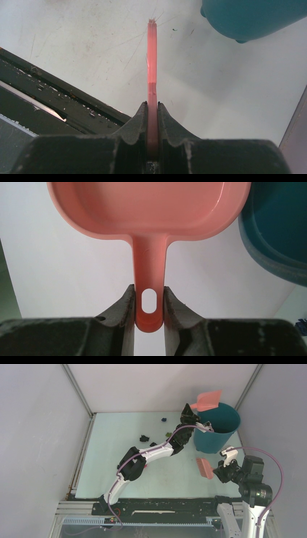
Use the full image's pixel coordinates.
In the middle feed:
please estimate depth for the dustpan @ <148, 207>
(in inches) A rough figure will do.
The depth is 5 inches.
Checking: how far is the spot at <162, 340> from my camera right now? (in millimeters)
596 millimeters.
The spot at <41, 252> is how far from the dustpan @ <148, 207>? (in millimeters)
roughly 484 millimeters
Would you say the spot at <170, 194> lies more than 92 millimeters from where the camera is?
yes
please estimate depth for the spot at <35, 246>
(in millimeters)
Depth: 472 millimeters.
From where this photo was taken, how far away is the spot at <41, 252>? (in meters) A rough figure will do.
The camera is 0.47 meters from the spot at <41, 252>.
